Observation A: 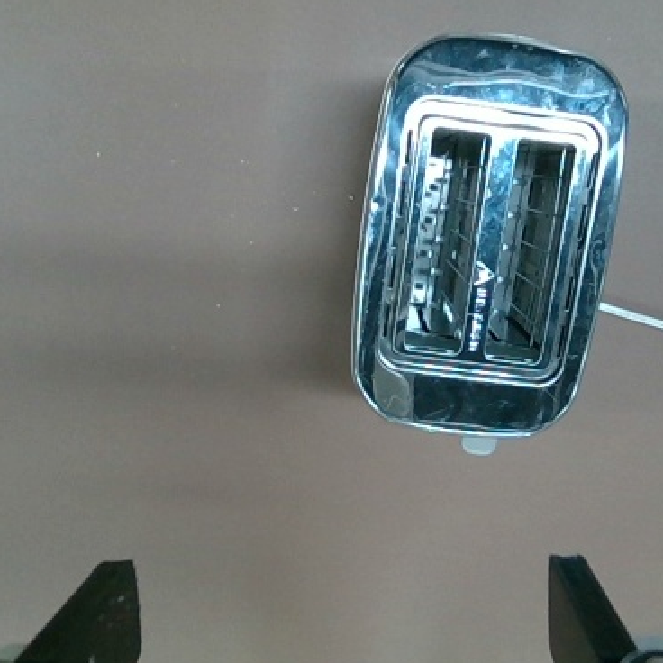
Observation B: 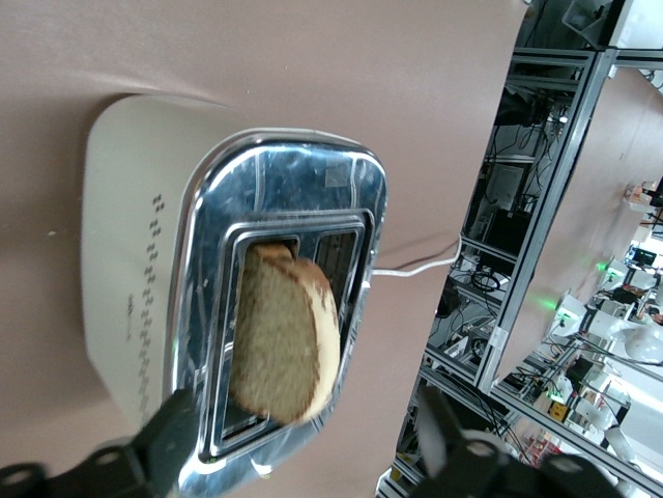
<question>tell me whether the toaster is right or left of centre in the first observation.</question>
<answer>right</answer>
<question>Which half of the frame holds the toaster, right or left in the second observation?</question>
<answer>left</answer>
